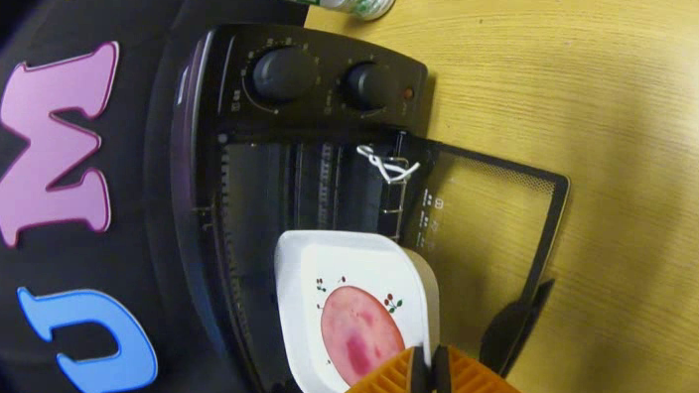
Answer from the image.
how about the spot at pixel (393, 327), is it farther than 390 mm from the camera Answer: no
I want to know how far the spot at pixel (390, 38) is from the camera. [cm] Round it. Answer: ~30 cm
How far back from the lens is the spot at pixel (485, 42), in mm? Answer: ~222 mm
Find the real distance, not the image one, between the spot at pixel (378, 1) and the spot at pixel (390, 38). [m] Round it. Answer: ~0.05 m
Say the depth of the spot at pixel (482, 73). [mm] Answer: ~229 mm
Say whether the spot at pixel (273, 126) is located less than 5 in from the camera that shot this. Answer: no
